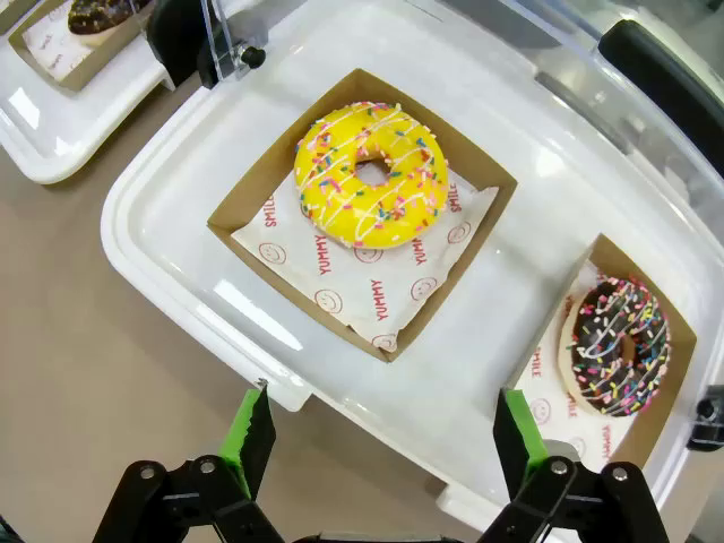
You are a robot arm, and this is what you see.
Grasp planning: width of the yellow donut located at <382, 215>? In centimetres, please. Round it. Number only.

9

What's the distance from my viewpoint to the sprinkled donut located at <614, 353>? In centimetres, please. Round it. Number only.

22

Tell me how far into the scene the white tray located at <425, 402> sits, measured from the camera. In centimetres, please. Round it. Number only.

24

